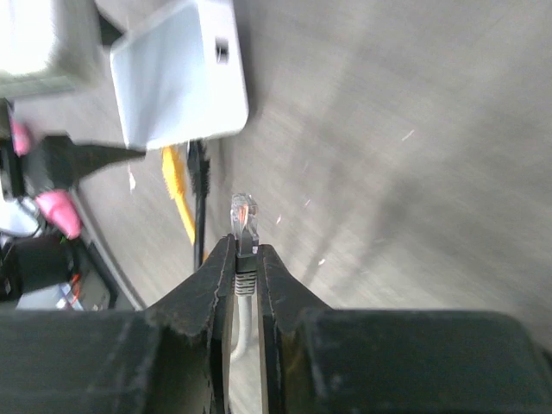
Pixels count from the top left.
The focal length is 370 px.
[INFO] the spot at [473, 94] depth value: 0.153 m
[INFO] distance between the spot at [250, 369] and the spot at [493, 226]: 0.183 m
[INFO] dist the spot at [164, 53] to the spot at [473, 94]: 0.160 m
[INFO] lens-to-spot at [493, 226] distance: 0.155 m
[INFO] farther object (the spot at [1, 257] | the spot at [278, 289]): the spot at [1, 257]
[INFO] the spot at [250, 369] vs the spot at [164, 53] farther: the spot at [250, 369]
